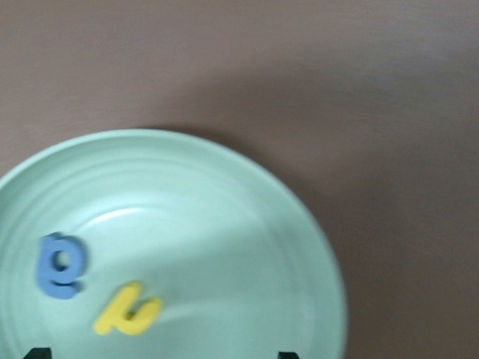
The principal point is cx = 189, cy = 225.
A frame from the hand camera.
Where in 3D space is the small blue foam letter, relative to the camera? Use the camera axes x forward, y left, z up and give the answer in mm.
Answer:
(207, 69, -20)
